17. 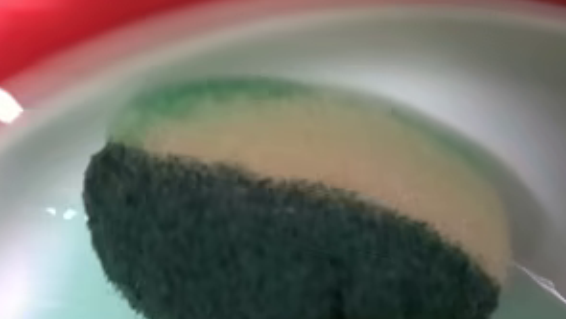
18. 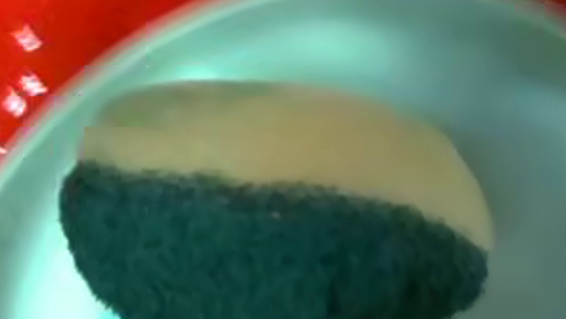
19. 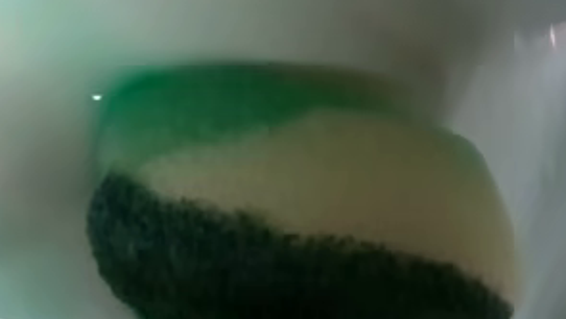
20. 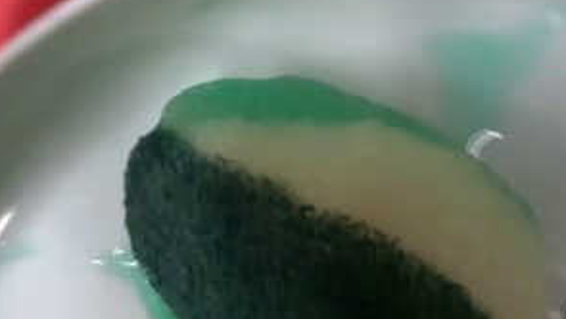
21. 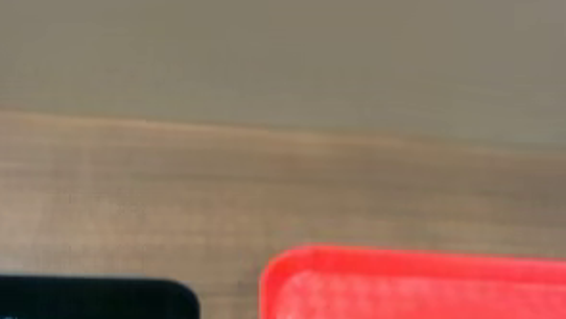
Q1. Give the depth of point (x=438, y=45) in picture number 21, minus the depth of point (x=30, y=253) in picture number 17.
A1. 51.6cm

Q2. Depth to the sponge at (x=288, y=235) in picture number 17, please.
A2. 8.8cm

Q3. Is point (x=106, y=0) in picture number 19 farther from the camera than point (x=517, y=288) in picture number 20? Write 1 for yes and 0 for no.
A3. 0

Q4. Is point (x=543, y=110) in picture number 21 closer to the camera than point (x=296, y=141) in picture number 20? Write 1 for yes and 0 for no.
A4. 0

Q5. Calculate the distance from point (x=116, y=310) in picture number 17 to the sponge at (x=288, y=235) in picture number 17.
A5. 3.2cm

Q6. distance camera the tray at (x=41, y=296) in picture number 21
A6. 39.4cm

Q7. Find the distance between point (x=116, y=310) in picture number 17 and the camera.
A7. 9.8cm

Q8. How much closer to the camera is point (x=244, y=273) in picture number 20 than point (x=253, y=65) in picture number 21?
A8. 53.4cm

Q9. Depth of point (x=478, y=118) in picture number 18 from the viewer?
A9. 14.9cm

